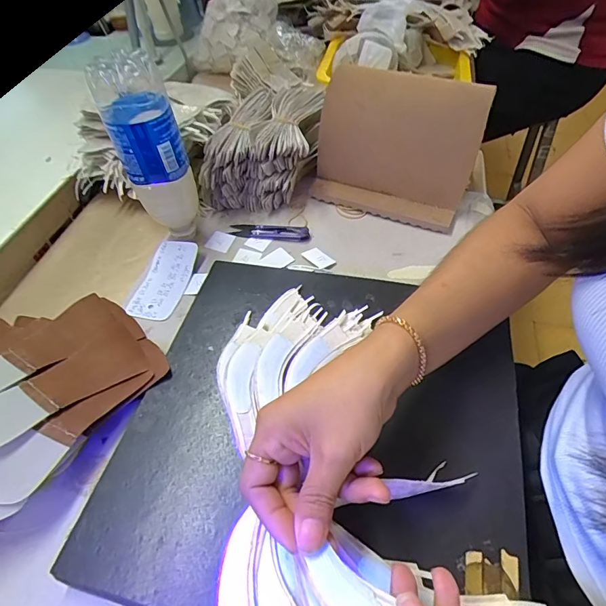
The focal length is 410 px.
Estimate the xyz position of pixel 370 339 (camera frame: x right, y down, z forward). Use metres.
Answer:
(0.043, 0.024, 0.263)

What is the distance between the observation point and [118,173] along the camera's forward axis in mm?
516

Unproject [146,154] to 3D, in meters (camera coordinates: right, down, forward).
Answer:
(-0.150, -0.143, 0.393)

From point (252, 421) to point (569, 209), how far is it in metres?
0.272

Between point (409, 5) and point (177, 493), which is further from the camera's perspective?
point (409, 5)

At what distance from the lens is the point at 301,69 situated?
0.737 m

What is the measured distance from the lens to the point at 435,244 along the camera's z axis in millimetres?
478

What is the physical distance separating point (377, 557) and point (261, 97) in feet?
1.858

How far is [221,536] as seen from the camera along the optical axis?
0.934 feet

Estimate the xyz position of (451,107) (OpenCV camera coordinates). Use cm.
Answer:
(16.2, -21.4, 45.0)

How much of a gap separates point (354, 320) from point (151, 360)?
0.618 feet

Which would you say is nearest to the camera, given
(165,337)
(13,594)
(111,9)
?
(13,594)

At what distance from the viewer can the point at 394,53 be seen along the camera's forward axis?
2.277 feet

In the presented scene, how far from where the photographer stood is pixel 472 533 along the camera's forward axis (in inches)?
10.95

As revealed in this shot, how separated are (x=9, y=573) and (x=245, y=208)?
417mm

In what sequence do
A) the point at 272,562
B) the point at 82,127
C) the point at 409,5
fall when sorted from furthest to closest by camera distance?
the point at 409,5 → the point at 82,127 → the point at 272,562

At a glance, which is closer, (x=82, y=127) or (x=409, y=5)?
(x=82, y=127)

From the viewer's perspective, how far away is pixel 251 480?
0.770 ft

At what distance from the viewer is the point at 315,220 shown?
515mm

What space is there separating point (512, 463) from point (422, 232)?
0.903 ft

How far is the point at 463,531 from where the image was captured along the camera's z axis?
0.279m

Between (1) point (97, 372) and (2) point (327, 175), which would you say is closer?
(1) point (97, 372)

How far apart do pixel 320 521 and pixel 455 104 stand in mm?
435
